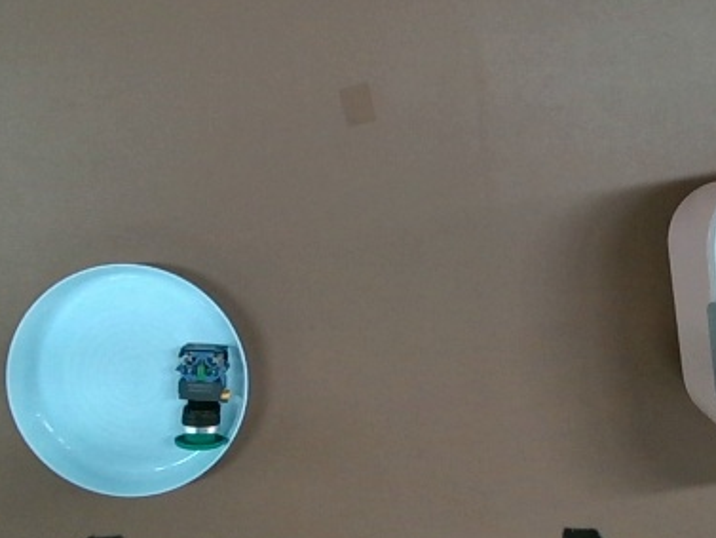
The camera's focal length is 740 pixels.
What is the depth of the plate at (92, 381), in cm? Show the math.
Real span ≈ 18.5 cm
Edges: (6, 380), (247, 380)
Apparent span = 247 - 6 = 241 px
Distance = focal length · real span / apparent span = 740 · 18.5 / 241 = 56.8 cm
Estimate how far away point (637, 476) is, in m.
0.615
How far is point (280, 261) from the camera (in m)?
0.585
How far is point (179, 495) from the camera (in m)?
0.600
